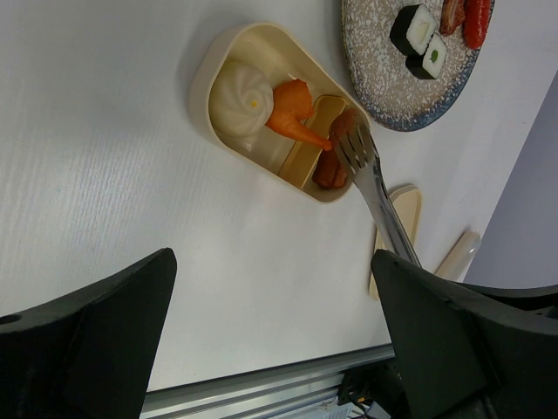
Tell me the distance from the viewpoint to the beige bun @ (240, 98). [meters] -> 0.256
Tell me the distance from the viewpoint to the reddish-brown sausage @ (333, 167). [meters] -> 0.357
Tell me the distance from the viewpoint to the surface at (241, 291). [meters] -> 0.376
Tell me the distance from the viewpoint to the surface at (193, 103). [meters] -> 0.259
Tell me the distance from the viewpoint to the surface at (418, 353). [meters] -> 0.104
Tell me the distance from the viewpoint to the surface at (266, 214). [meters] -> 0.359
